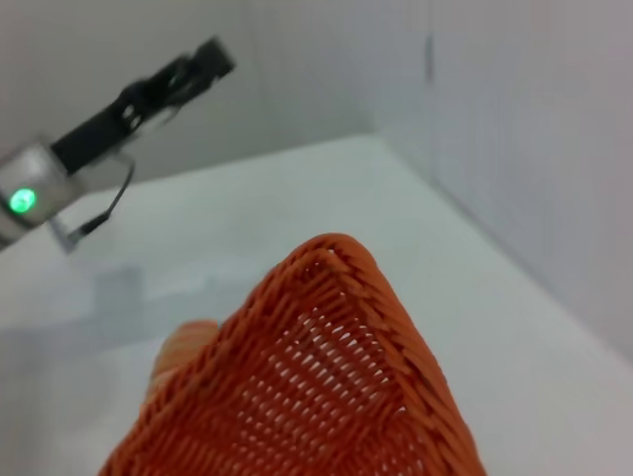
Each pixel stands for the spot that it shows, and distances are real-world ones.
point column 251, row 277 to point column 102, row 315 dist: 14.8 cm
estimated 3D distance, point column 125, row 12 to point column 102, row 304: 57.2 cm
camera range to point column 103, row 428: 57.2 cm
